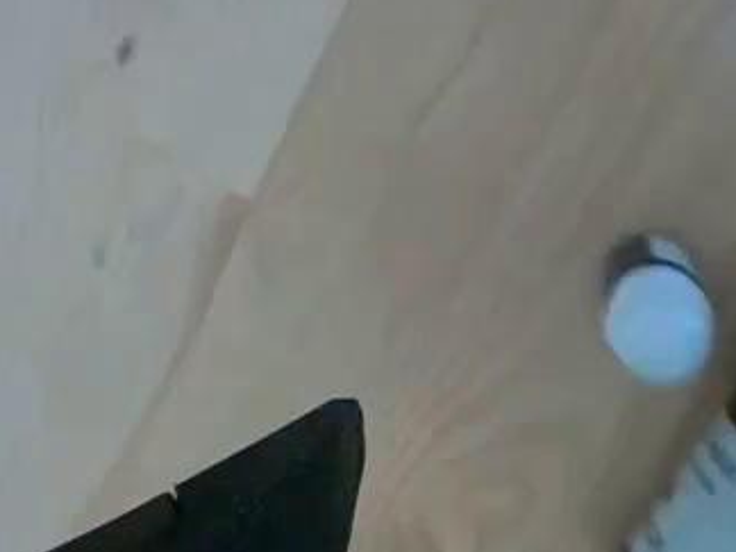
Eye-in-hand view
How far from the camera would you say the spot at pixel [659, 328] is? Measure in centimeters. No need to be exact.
Somewhere near 13 cm.

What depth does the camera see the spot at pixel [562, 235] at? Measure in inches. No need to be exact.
The spot at pixel [562, 235] sits about 6 in away.

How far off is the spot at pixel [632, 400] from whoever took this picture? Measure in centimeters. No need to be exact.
Approximately 15 cm.

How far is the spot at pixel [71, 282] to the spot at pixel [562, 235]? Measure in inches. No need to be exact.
It comes to 5 in.

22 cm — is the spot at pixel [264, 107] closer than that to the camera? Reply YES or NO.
YES

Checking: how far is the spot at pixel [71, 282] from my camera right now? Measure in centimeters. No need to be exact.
19 cm or so.

